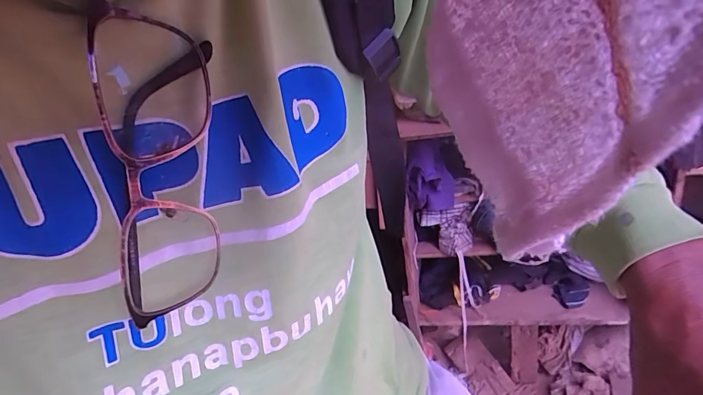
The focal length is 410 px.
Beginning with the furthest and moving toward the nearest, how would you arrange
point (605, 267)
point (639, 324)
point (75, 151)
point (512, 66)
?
1. point (605, 267)
2. point (639, 324)
3. point (75, 151)
4. point (512, 66)

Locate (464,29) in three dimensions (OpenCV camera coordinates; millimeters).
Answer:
(24, -35, 89)

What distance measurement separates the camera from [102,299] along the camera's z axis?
0.19 m

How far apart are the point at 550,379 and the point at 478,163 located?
1384 mm

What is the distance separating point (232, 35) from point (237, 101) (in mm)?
28

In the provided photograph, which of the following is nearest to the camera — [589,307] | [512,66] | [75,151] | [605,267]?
[512,66]

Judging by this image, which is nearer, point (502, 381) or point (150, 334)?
point (150, 334)

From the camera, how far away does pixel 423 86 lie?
34.3cm

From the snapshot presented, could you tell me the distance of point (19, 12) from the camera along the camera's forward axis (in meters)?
0.14

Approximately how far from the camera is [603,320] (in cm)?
111.6

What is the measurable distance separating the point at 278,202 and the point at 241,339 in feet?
0.27

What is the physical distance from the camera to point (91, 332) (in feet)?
0.63

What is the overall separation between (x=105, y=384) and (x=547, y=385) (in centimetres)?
133.6

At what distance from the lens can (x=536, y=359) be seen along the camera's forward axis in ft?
4.06

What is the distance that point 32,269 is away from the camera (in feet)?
0.57

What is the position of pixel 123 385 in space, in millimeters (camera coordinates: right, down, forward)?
(-114, 94, 201)

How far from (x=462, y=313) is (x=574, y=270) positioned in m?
0.36

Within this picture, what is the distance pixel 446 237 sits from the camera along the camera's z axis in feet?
3.83

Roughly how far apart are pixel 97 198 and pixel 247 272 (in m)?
0.08

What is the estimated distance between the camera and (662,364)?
0.22m

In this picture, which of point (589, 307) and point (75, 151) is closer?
point (75, 151)

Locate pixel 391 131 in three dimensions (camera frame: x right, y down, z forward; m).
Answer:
(0.028, -0.047, 0.295)

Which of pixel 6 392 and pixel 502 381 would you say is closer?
pixel 6 392
